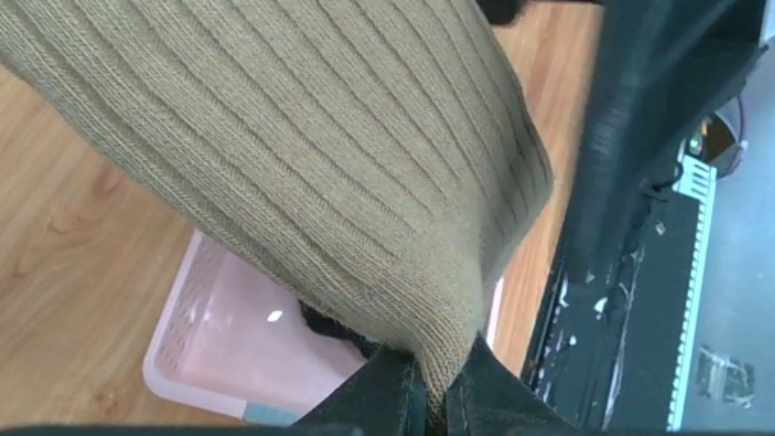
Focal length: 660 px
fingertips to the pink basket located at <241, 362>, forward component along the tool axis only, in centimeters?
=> approximately 15.0 cm
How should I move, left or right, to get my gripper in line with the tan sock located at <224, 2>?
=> left
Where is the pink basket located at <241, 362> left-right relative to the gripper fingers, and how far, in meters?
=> 0.150 m left
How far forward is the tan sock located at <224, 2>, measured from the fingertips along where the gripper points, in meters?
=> approximately 0.011 m
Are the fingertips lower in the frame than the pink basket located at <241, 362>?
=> no
